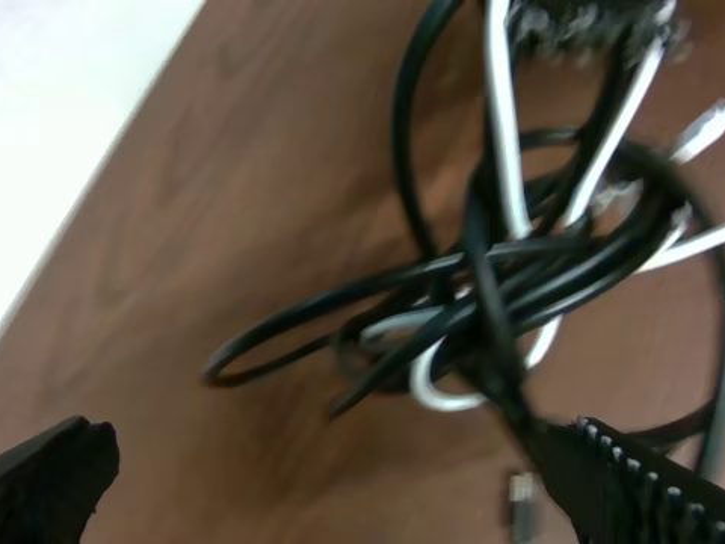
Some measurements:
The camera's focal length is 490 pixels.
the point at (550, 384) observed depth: 27.8 centimetres
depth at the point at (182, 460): 32.5 centimetres
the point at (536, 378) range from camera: 28.1 centimetres
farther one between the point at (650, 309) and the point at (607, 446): the point at (650, 309)
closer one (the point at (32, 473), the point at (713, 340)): the point at (32, 473)
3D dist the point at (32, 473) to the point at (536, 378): 26.0 centimetres
